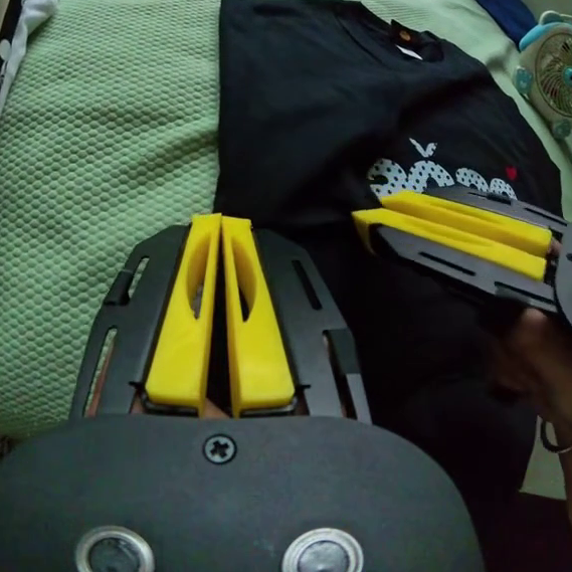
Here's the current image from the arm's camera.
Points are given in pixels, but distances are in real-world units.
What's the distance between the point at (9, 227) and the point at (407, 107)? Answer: 0.506 m
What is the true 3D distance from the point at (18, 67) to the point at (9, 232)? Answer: 0.202 m
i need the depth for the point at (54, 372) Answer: 0.195 m
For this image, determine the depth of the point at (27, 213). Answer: 0.181 m
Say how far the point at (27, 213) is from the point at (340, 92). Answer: 0.367 m
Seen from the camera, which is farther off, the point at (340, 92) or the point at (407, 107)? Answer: the point at (407, 107)
